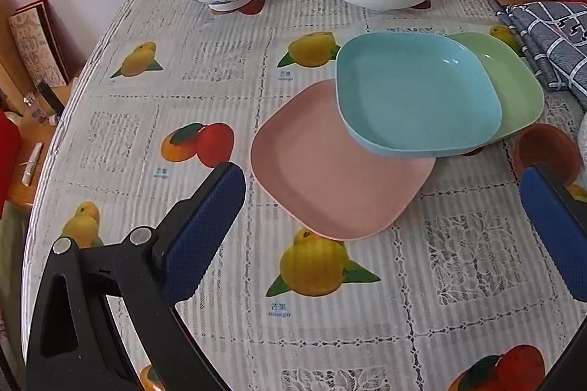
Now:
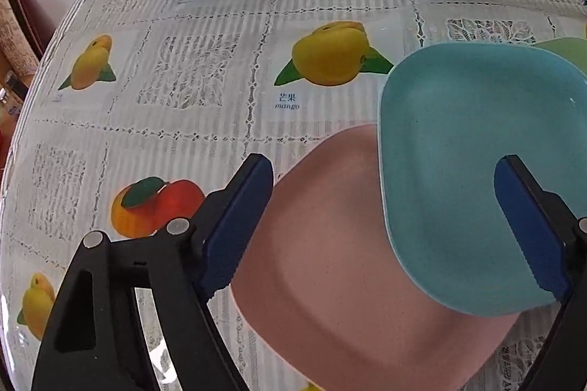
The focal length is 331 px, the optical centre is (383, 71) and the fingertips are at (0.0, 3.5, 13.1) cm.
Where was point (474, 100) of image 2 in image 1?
[393, 64]
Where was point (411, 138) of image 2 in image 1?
[356, 81]
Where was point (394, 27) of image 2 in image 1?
[352, 34]
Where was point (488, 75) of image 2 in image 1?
[402, 50]
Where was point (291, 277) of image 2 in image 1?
[287, 171]
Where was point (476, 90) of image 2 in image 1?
[395, 59]
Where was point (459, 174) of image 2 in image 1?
[386, 105]
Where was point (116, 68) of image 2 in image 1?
[162, 62]
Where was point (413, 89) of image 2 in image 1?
[355, 58]
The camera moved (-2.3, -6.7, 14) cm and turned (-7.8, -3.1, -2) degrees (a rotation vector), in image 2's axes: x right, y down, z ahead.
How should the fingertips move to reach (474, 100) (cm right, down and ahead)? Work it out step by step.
Same point in image 1: (393, 64)
Lens distortion: small
Without the rotation = (393, 64) rotated by (7.8, 3.1, 2) degrees = (412, 19)
Parallax in y = 19 - 100 = -81 px
Pixels from centre = 19 - 71 = -52 px
Depth = (focal length × move down - pixels from centre × move ahead) / parallax = (331 × (-6.7) - (-52) × 14) / (-81) = (-2217.7 - (-728)) / (-81) = -1489.7 / (-81) = 18.4 cm
Right of the camera ≈ 5.2 cm
Down from the camera ≈ 1.7 cm
From the fingertips = (right, down, depth) - fingertips = (5.2, 1.7, 18.4) - (0.0, 3.5, 13.1) = (5.2, -1.8, 5.3) cm
Between the fingers? no
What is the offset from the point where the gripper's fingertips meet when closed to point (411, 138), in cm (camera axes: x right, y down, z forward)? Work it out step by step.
Same point in image 1: (356, 81)
Lens distortion: small
Without the rotation = (356, 81) rotated by (7.8, 3.1, 2) degrees = (374, 35)
Parallax in y = 35 - 138 = -103 px
Pixels from centre = 35 - 71 = -36 px
Depth = (focal length × move down - pixels from centre × move ahead) / parallax = (331 × (-6.7) - (-36) × 14) / (-103) = (-2217.7 - (-504)) / (-103) = -1713.7 / (-103) = 16.6 cm
Right of the camera = (x - centre x) × depth / focal length = (411 - 383) × 16.6 / 331 = 1.4 cm
Down from the camera = (y - centre y) × depth / focal length = (138 - 71) × 16.6 / 331 = 3.4 cm
From the fingertips = (right, down, depth) - fingertips = (1.4, 3.4, 16.6) - (0.0, 3.5, 13.1) = (1.4, -0.1, 3.5) cm
Between the fingers? no
